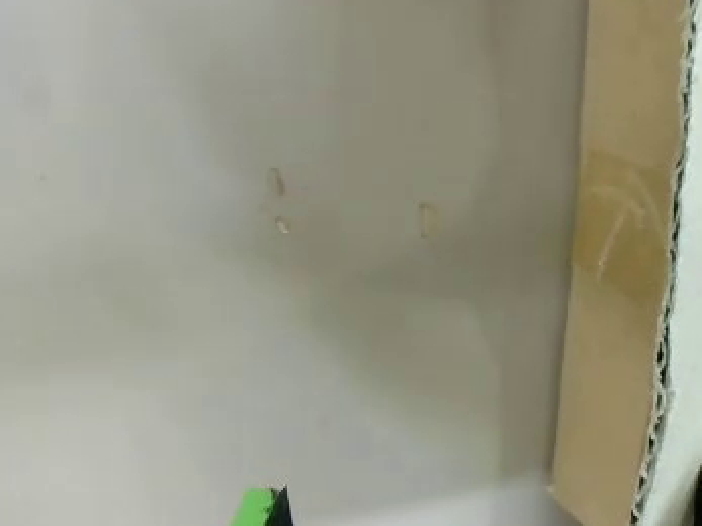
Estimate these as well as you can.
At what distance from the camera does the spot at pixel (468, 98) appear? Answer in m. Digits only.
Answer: 0.249
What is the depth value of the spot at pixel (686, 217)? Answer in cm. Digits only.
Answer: 9.9
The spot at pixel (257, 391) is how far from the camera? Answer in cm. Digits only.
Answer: 25.6
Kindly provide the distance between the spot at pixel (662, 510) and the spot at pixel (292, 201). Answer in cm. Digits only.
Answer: 15.7
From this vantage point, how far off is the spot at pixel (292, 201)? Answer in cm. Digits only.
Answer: 24.0
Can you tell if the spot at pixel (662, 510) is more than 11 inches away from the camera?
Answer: no
